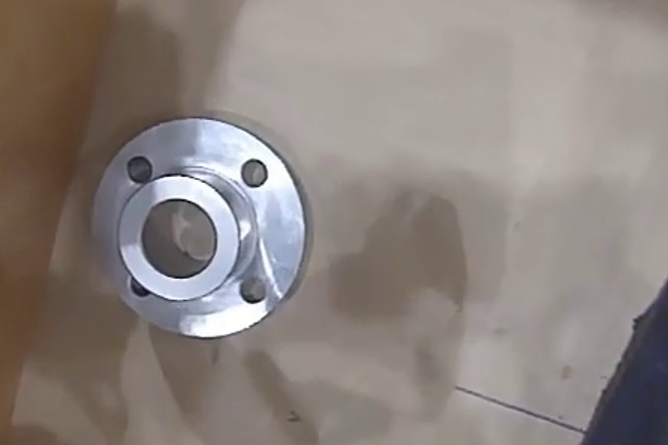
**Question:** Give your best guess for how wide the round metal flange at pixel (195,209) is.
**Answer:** 2.3 inches

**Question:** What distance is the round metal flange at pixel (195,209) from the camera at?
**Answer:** 7.5 inches

